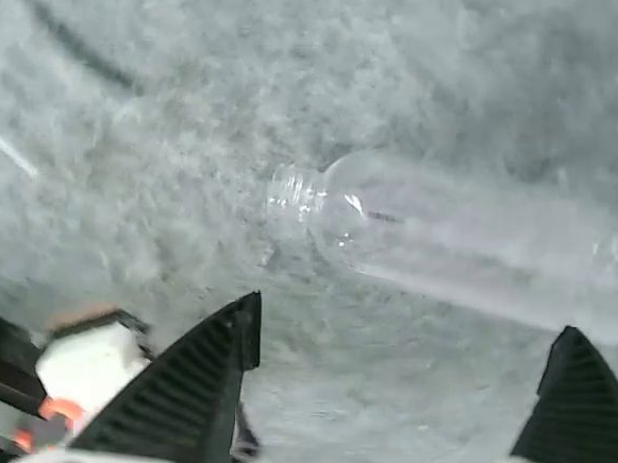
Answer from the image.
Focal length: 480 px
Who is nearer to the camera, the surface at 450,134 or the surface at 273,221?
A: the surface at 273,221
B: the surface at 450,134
B
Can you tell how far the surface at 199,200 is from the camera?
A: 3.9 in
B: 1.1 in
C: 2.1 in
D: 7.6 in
D
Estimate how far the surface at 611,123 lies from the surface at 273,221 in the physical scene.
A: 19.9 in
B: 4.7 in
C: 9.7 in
B
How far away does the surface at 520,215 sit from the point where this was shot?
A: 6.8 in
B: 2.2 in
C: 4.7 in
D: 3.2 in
A
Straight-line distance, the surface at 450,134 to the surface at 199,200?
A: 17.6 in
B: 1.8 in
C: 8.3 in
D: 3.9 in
D
